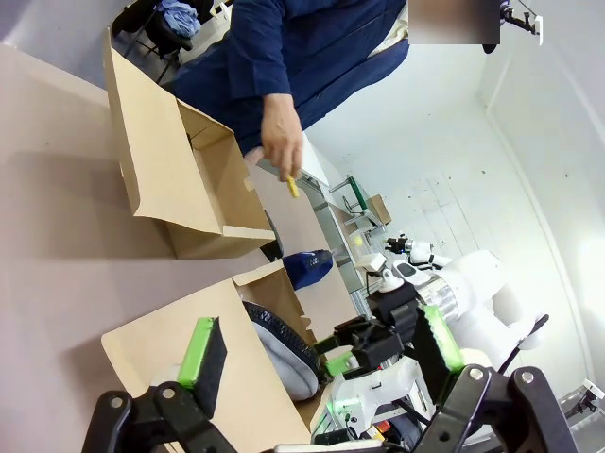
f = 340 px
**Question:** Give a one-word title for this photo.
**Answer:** Packing

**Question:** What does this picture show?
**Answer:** A tilted view from a robot gripper shows two open cardboard boxes on a table, one with a shoe in it, while a person in dark blue clothing reaches over and robotic equipment stands nearby.

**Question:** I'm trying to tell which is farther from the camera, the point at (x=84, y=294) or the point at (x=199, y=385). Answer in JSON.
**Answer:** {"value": "point at (x=84, y=294)"}

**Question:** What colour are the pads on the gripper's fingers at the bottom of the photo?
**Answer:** The pads are bright green and black.

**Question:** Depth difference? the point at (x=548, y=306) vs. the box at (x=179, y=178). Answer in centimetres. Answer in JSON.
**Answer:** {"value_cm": 229.8}

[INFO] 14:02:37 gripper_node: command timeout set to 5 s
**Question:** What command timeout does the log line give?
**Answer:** 5 s

